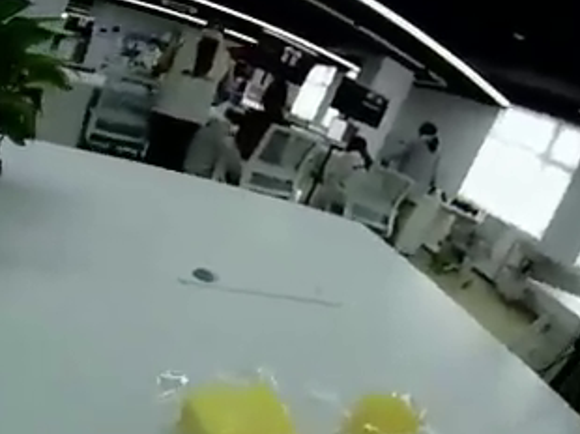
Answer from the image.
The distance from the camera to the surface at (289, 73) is 12ft.
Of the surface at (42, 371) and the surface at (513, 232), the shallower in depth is the surface at (42, 371).
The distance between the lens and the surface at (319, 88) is 22ft.
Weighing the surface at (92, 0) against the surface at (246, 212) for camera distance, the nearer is the surface at (246, 212).
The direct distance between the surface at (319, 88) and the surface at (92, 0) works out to 14ft.
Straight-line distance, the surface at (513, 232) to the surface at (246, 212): 15ft.
